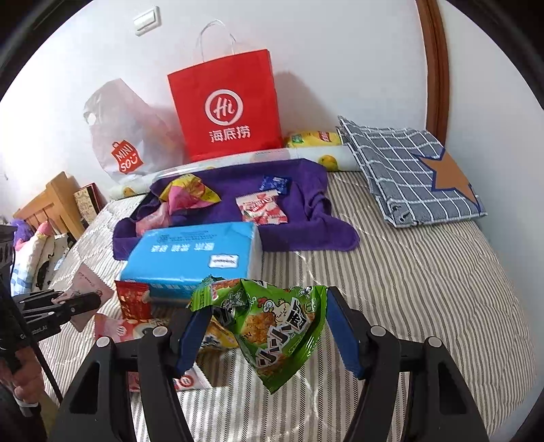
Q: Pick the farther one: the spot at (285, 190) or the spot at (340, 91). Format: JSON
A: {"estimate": "spot at (340, 91)"}
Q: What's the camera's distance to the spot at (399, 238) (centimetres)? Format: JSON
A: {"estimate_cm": 25.7}
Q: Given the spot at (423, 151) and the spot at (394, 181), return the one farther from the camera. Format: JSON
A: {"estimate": "spot at (423, 151)"}
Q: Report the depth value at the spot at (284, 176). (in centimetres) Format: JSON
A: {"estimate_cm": 39.6}
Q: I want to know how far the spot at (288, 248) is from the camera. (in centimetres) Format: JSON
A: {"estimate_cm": 26.7}
